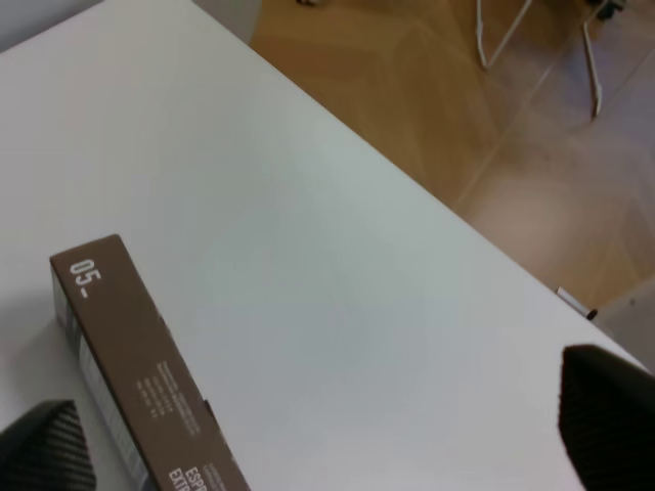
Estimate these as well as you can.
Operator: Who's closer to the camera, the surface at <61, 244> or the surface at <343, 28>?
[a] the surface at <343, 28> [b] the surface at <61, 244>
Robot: b
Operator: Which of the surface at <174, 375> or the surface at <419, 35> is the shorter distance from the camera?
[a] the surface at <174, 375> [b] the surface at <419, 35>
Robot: a
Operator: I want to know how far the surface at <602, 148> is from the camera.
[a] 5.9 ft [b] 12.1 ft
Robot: a
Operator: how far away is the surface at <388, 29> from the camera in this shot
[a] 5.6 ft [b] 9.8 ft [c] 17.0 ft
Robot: a
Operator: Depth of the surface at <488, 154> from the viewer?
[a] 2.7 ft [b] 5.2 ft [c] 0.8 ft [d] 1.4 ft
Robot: b
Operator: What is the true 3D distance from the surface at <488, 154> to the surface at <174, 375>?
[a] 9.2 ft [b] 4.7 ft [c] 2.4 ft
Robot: b
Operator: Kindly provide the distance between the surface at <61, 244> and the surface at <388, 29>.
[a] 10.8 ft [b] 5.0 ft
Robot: b
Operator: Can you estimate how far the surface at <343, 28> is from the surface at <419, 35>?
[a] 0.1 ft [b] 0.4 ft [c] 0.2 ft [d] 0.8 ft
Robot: d
